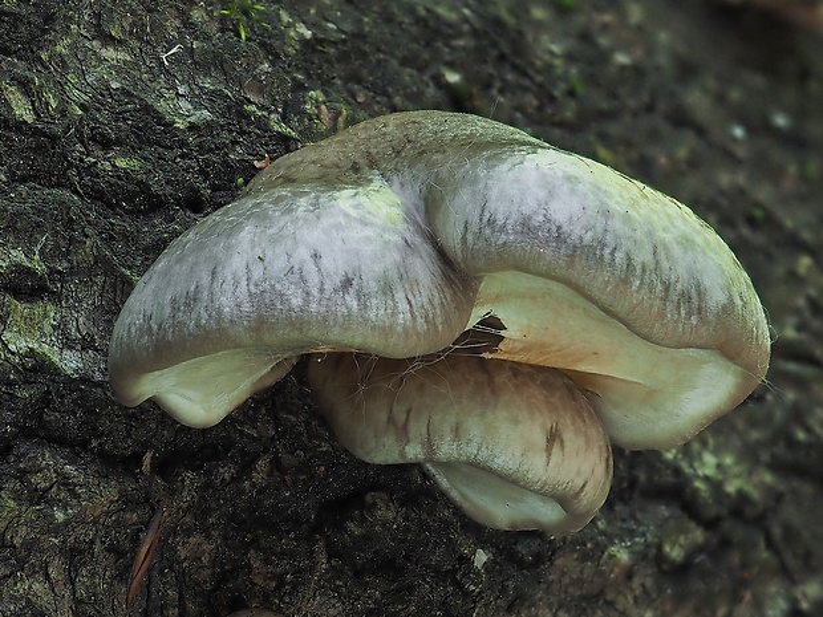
d(the small twig at x=145, y=555, the mushroom at x=454, y=313): 2.3in
est. distance point x=649, y=415 to point x=746, y=307: 1.3in
3D distance between point x=527, y=238 and point x=162, y=138: 2.7in
point x=527, y=238 distance to camera: 5.7in
the mushroom at x=454, y=313 z-depth: 5.9in
the small twig distance from lens: 6.8in
